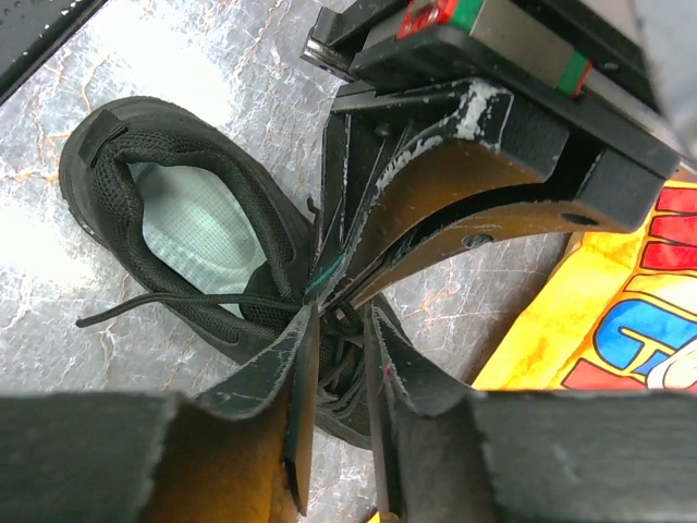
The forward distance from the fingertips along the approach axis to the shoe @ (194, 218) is 8.4cm.
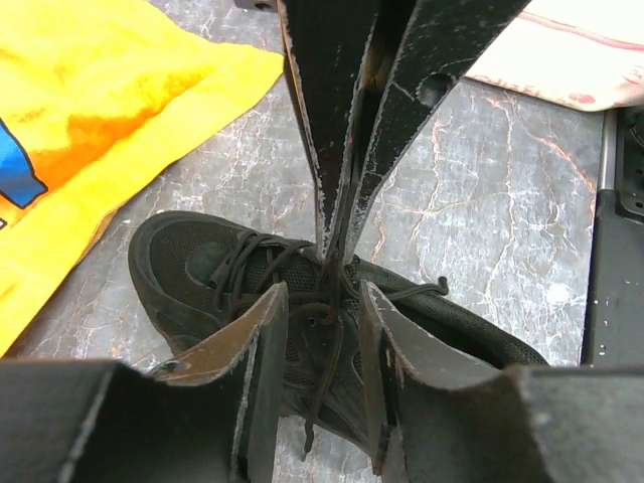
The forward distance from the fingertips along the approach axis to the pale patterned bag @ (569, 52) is 32.6cm.
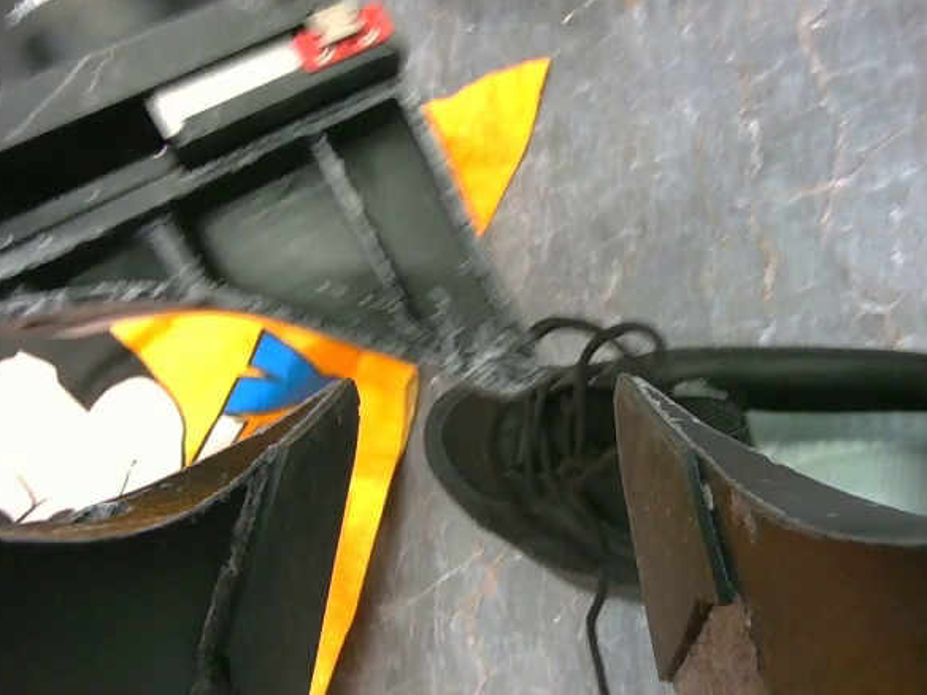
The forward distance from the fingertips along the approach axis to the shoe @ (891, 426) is 2.4cm.
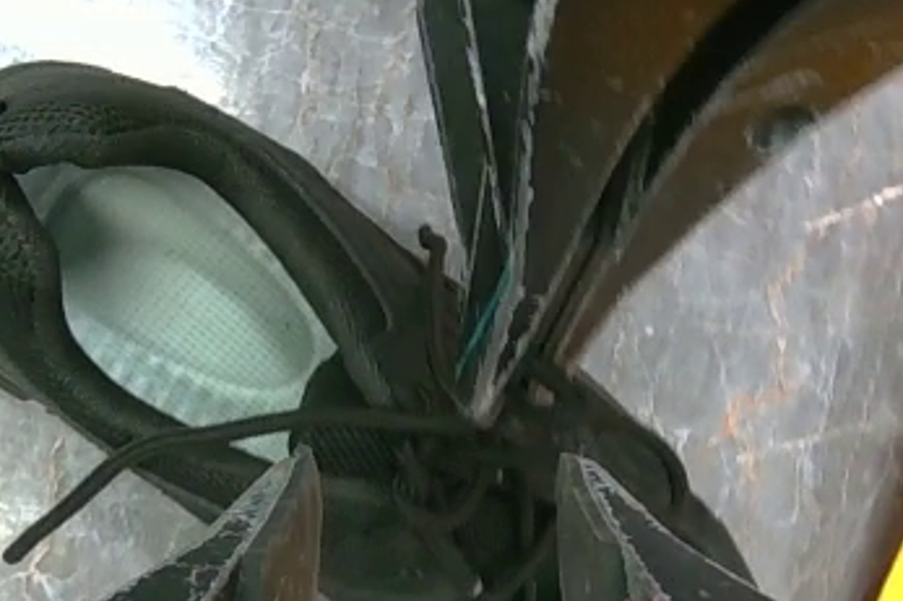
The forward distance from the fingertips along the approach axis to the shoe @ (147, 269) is 9.8cm.
